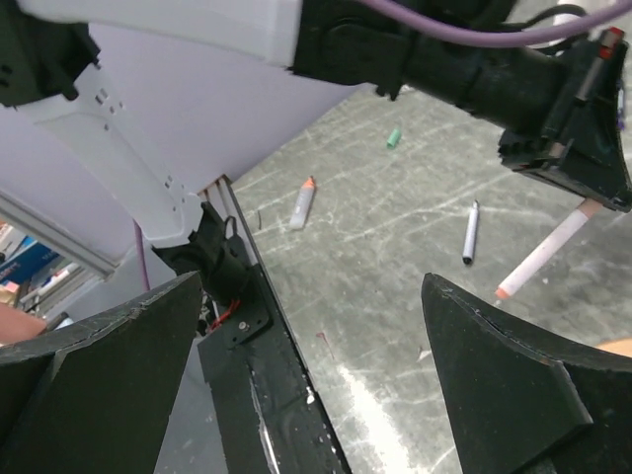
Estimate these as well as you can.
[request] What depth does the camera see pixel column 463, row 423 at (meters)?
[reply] 0.105
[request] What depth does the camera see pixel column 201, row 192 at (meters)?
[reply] 0.788
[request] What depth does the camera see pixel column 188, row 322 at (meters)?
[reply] 0.135
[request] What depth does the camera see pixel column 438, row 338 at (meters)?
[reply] 0.129
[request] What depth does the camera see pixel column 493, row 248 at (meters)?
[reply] 0.421
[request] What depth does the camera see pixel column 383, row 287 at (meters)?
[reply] 0.457
